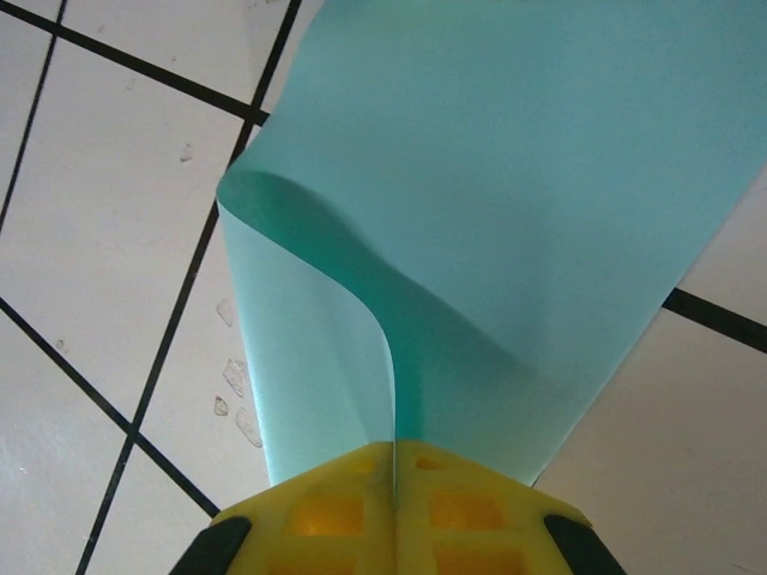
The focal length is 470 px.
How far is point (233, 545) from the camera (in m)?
0.058
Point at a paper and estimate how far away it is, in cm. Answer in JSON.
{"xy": [507, 173], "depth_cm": 9.4}
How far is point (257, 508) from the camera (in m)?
0.066
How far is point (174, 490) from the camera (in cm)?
13.4
